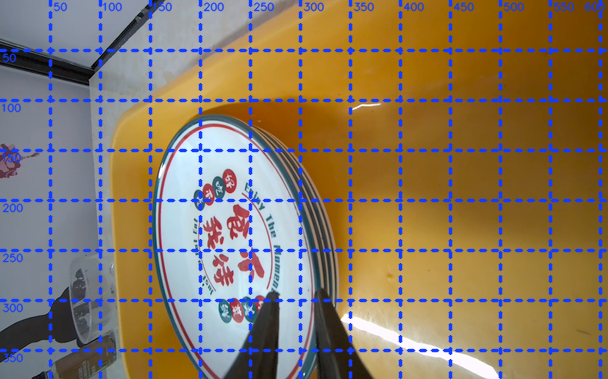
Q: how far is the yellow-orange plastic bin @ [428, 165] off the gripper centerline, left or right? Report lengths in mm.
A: right by 75 mm
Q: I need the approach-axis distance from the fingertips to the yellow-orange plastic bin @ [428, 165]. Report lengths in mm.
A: 47 mm
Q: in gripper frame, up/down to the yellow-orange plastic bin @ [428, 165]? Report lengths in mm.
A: up by 41 mm
